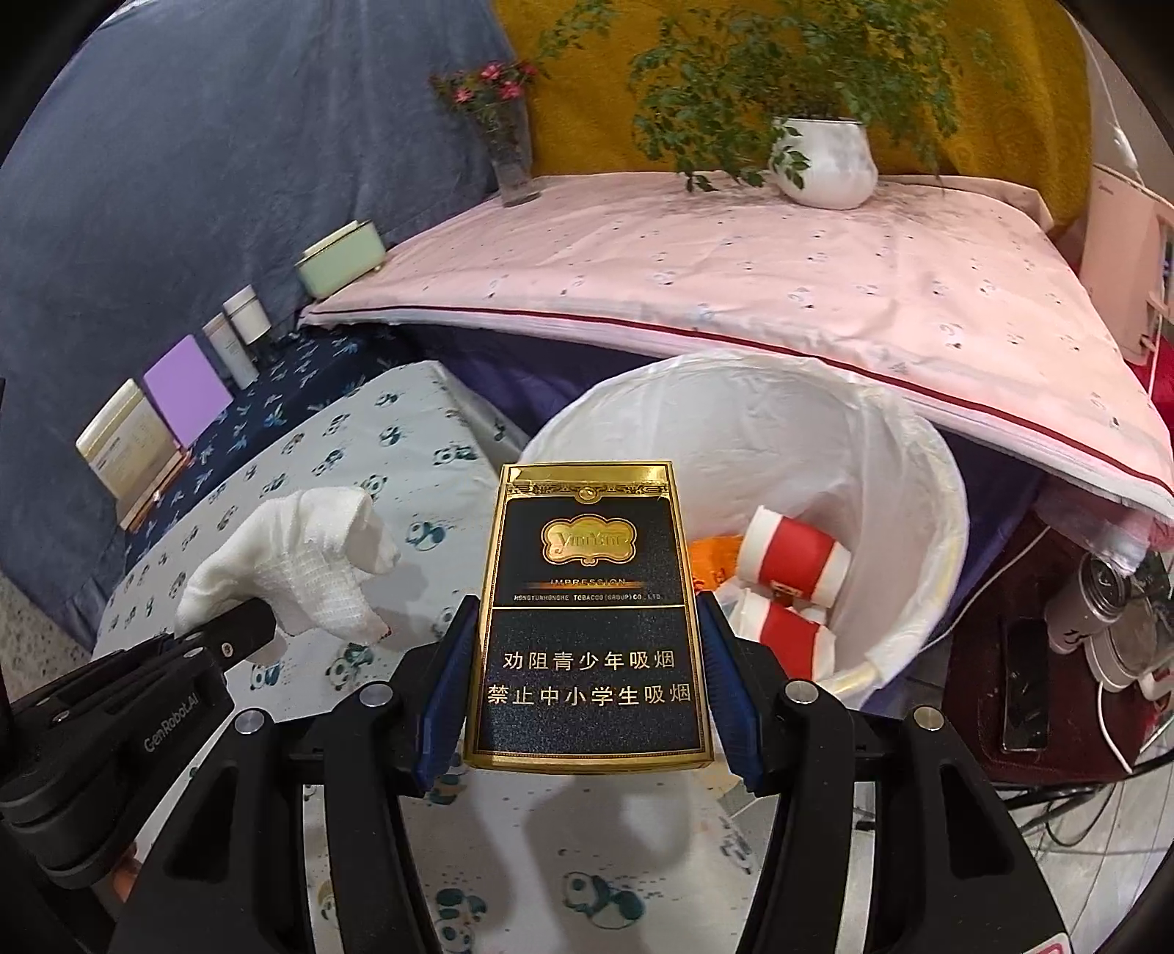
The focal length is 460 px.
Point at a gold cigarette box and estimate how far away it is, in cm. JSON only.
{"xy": [588, 677], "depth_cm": 9.7}
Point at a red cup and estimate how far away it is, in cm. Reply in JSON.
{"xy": [784, 555], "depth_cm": 32.8}
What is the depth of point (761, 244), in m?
0.412
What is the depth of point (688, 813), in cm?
14.8
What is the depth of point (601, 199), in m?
0.731
